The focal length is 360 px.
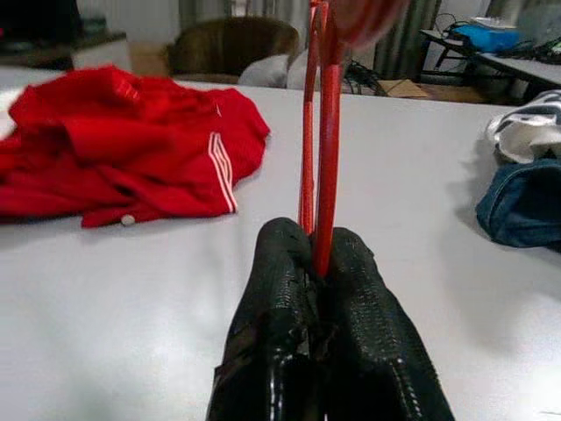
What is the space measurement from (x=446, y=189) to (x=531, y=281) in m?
0.15

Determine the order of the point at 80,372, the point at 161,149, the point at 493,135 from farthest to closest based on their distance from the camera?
the point at 493,135 > the point at 161,149 > the point at 80,372

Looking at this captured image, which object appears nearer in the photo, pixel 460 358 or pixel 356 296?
pixel 356 296

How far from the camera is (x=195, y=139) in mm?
369

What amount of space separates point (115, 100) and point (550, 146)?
0.41 m

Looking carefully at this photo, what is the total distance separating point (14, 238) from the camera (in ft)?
0.95

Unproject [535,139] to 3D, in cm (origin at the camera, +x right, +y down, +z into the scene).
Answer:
(25.4, -6.8, 34.5)

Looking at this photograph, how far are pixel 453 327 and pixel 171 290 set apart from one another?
0.20 m

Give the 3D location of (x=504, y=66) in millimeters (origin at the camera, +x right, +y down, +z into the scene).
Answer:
(755, -472, 1164)

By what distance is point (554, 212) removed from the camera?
31.2cm

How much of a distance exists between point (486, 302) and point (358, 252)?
0.24 meters

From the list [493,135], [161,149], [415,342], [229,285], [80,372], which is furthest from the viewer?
[493,135]

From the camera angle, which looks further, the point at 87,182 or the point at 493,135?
the point at 493,135

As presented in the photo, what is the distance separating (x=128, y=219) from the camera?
309mm

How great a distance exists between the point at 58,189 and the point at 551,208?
1.417 feet

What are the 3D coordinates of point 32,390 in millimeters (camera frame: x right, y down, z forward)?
(-131, 98, 190)

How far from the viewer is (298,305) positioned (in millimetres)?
63

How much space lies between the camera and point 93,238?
0.30 meters

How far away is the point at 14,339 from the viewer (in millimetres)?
214

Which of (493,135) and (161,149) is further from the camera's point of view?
(493,135)

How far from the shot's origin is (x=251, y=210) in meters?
0.35

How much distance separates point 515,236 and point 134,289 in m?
0.33

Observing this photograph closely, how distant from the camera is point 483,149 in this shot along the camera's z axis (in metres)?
0.52
